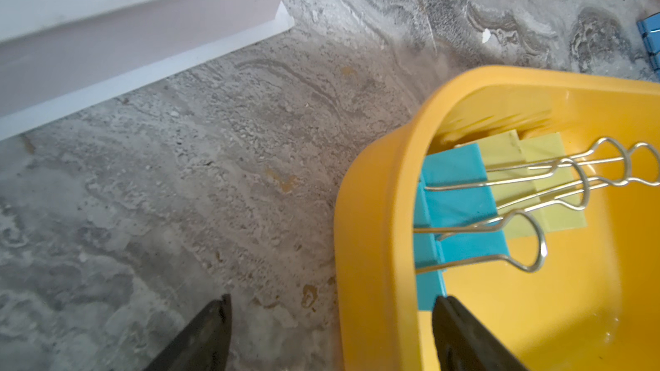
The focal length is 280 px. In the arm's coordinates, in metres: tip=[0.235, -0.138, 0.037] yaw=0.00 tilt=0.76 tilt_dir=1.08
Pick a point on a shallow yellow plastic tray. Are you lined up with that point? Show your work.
Shallow yellow plastic tray: at (623, 318)
Spot straight below the gripper: (334, 303)
Offset right in the image ~ 0.220 m
Offset up in the image ~ -0.042 m
Image right, in the arm's axes = (cos(yaw), sin(yaw)) = (cos(0.00), sin(0.00)) = (1.000, 0.000)
Image up, in the arm's axes = (-sin(yaw), cos(yaw)) = (0.000, 1.000)
Move = offset right * image right + offset up * image up = 0.220 * (1.000, 0.000) + (-0.042) * (0.000, 1.000) = (0.220, -0.042) m
New position = tip + move = (0.235, -0.138) + (0.220, -0.042) = (0.455, -0.180) m
Length of the move = sqrt(0.220**2 + (-0.042)**2) = 0.224 m
Lined up (within 0.02 m)? 0.224 >= 0.02, so no
